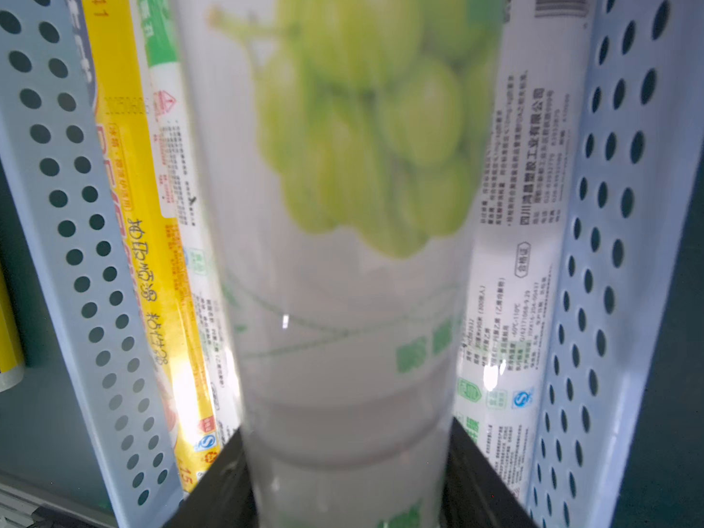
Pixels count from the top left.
Prompt: Which one is closer up, the spot at pixel (192, 253) or the spot at pixel (169, 458)?
Response: The spot at pixel (192, 253)

Prompt: Which one is closer up, the spot at pixel (43, 189) or the spot at pixel (126, 358)?
Response: The spot at pixel (43, 189)

Prompt: Which one is closer up, the spot at pixel (1, 89) or the spot at pixel (215, 452)?
Response: The spot at pixel (1, 89)

Prompt: If you measured straight from the spot at pixel (169, 458) to the spot at pixel (43, 189) with a ruler, what would you get?
Response: 18.7 centimetres

Prompt: Looking at this photo, what's the depth of the spot at pixel (91, 519)?
Response: 37.9 centimetres

Prompt: Estimate the distance that separates the spot at pixel (126, 358) and the spot at pixel (91, 519).
Response: 34.5 centimetres

